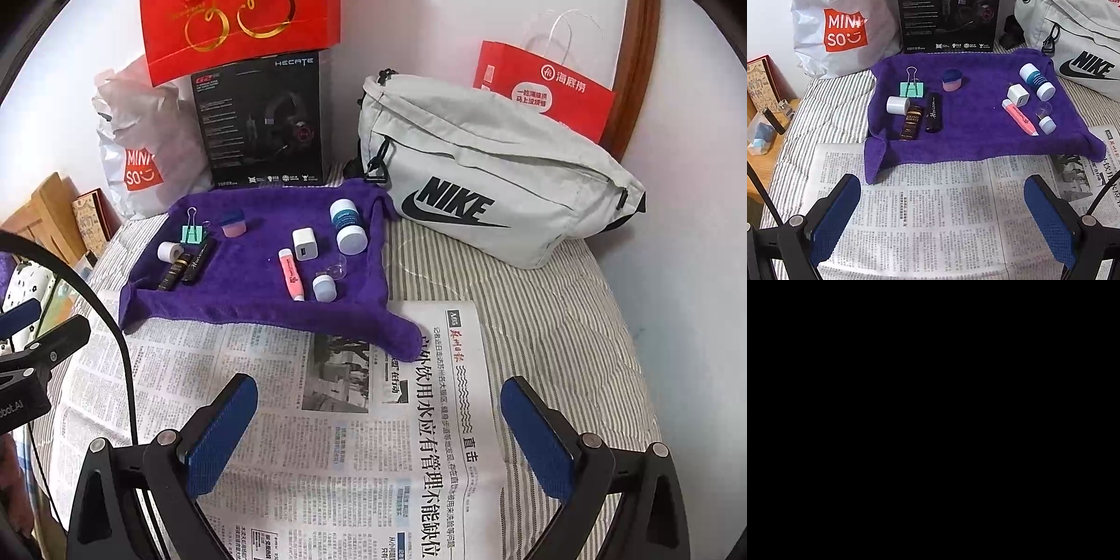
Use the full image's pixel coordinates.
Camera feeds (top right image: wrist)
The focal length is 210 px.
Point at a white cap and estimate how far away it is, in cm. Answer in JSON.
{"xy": [897, 105], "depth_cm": 32.4}
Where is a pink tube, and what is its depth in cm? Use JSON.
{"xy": [1019, 117], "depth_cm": 32.1}
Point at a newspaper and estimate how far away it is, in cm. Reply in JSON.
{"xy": [932, 223], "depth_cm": 23.5}
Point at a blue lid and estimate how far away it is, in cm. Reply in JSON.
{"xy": [950, 77], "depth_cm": 35.8}
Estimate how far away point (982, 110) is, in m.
0.347
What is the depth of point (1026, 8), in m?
0.390
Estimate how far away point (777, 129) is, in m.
0.497
